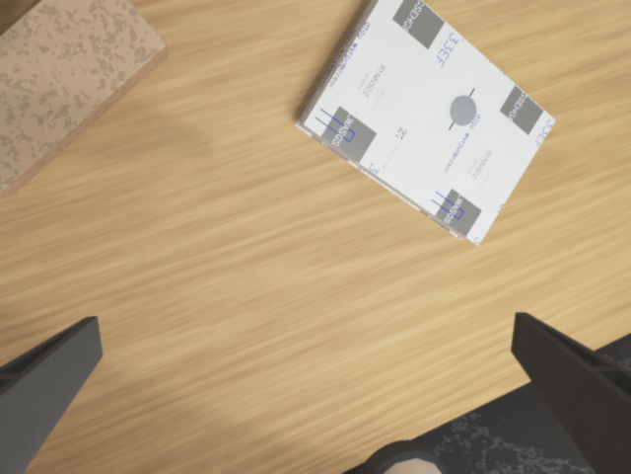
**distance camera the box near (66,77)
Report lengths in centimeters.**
About 26.9cm.

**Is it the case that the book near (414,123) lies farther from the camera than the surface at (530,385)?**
No.

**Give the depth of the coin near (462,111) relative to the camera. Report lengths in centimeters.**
Roughly 36.2cm.

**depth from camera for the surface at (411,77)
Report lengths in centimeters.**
About 34.7cm.

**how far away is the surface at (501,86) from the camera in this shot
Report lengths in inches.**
It's 14.6in away.

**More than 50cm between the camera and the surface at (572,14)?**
No.

